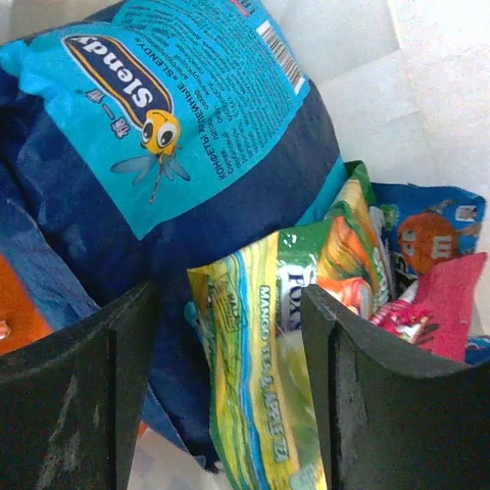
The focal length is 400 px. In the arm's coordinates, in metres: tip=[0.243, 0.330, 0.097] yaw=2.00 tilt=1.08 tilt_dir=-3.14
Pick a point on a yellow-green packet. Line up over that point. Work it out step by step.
Yellow-green packet: pixel (268, 378)
Where the gripper would land: (236, 287)
Offset right in the picture ≈ 0.014 m
Offset up in the picture ≈ -0.035 m
Picture right, in the arm's axes = (cos(yaw), sin(yaw)) = (cos(2.00), sin(2.00)) = (-0.416, 0.909)
Picture up, in the arm's axes = (-sin(yaw), cos(yaw)) = (-0.909, -0.416)
Move = offset right × picture right + offset up × picture up = 0.014 × (-0.416, 0.909) + (-0.035) × (-0.909, -0.416) = (0.026, 0.027) m
New position = tip + move = (0.243, 0.330) + (0.026, 0.027) = (0.269, 0.357) m
Length of the move = √(0.026² + 0.027²) = 0.037 m
Lined up to begin with (within 0.02 m)? 0.037 ≥ 0.02, so no
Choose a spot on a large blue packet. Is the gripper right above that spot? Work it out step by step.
Large blue packet: pixel (155, 154)
Where the gripper would land: (236, 287)
Offset right in the picture ≈ -0.037 m
Offset up in the picture ≈ 0.041 m
Picture right, in the arm's axes = (cos(yaw), sin(yaw)) = (cos(2.00), sin(2.00)) = (-0.416, 0.909)
Picture up, in the arm's axes = (-sin(yaw), cos(yaw)) = (-0.909, -0.416)
Move = offset right × picture right + offset up × picture up = -0.037 × (-0.416, 0.909) + 0.041 × (-0.909, -0.416) = (-0.022, -0.051) m
New position = tip + move = (0.243, 0.330) + (-0.022, -0.051) = (0.221, 0.279) m
Length of the move = √((-0.022)² + (-0.051)²) = 0.056 m
Lined up (within 0.02 m)? 0.056 ≥ 0.02, so no
